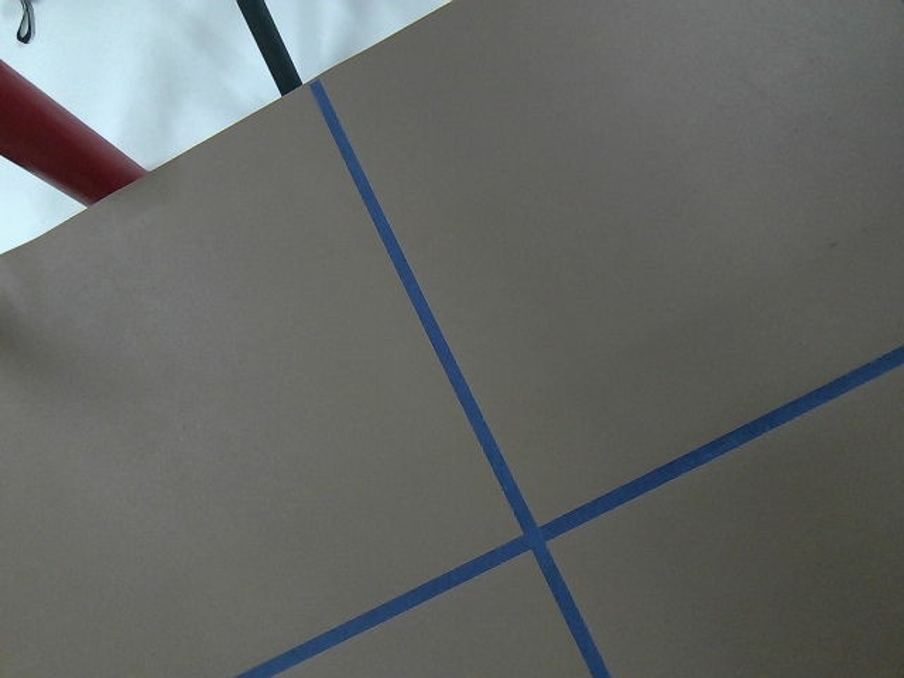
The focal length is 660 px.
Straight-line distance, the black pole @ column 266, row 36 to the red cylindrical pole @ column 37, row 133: 21.0 cm.
